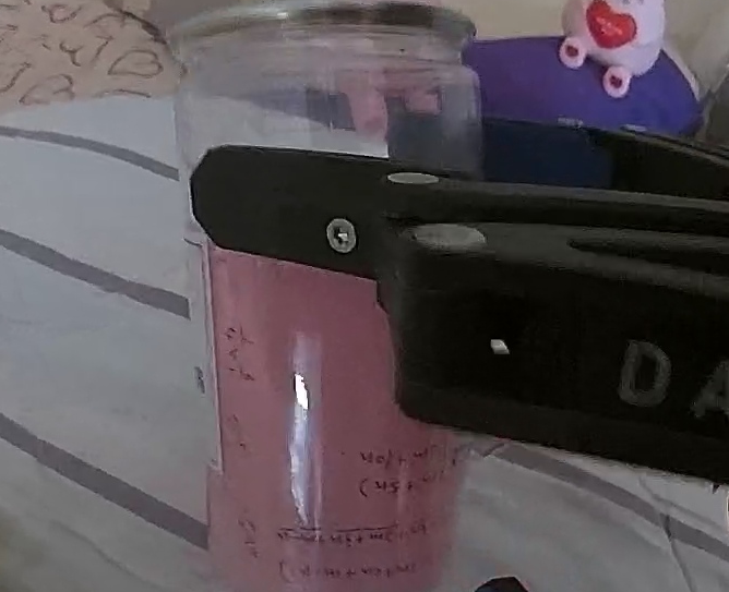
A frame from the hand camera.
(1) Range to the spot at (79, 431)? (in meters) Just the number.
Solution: 0.195
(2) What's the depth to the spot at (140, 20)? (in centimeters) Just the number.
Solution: 108.9
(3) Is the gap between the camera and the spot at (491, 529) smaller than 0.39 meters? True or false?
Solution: True
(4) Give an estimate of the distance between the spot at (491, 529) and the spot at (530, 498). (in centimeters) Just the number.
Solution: 1.9
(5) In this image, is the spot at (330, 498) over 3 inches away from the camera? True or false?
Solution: True
